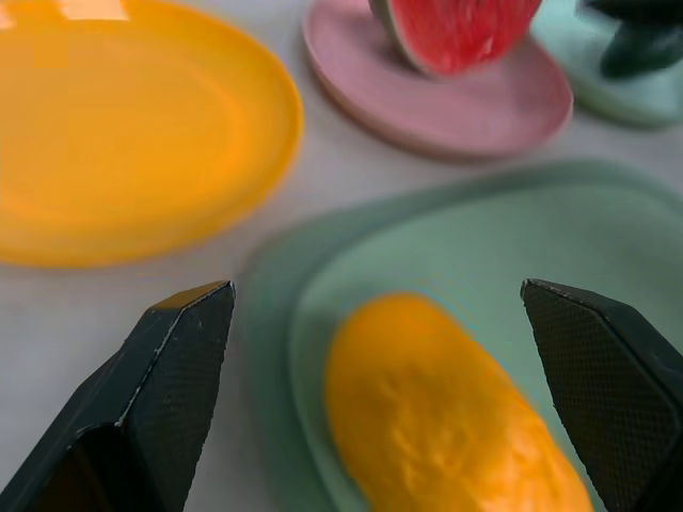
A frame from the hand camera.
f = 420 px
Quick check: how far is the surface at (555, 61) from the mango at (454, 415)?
It's about 30.5 cm.

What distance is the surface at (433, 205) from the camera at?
Roughly 22.8 cm.

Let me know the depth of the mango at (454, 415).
Roughly 11.3 cm from the viewpoint.

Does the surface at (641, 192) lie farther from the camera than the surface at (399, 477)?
yes

